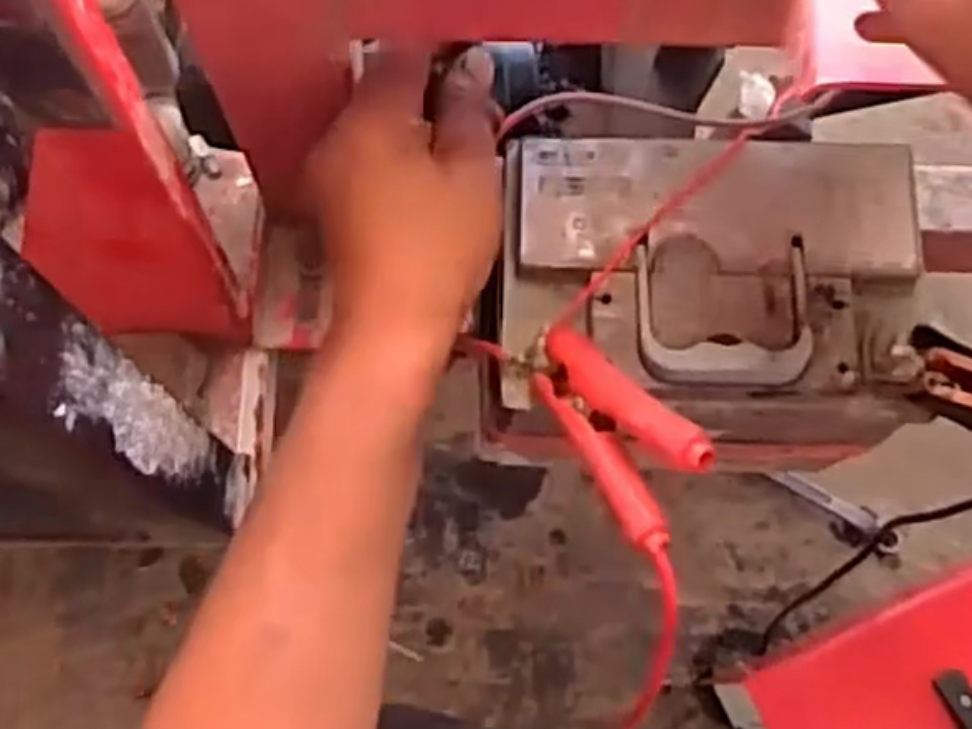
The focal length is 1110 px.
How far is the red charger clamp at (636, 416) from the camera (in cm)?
42.6
